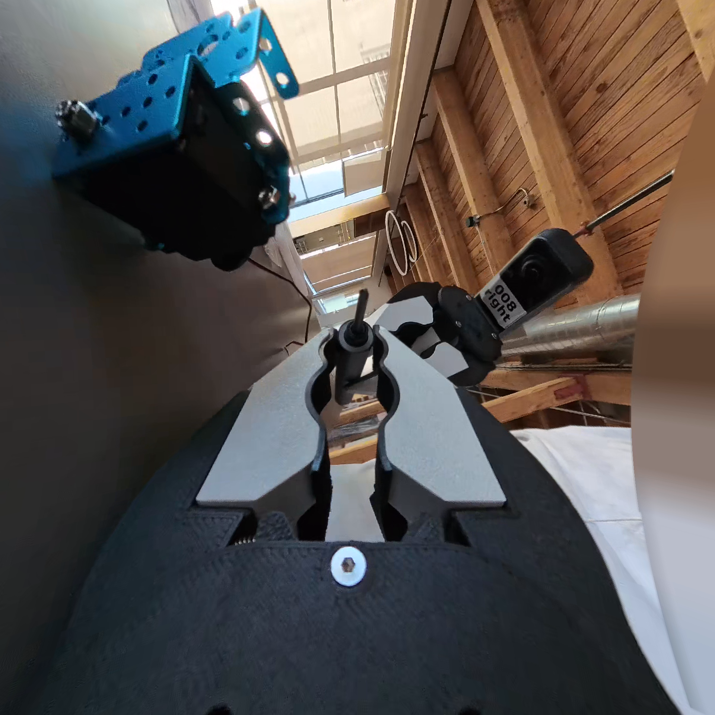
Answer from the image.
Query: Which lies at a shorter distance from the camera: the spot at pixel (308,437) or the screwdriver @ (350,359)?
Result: the spot at pixel (308,437)
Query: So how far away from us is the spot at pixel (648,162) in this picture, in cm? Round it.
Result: 208 centimeters
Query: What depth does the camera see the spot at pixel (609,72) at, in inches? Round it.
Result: 84 inches
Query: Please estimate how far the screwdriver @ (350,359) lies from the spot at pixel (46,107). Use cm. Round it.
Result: 12 centimeters
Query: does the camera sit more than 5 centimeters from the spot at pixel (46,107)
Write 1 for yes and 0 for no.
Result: 1
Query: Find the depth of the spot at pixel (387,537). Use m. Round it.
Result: 0.20 meters
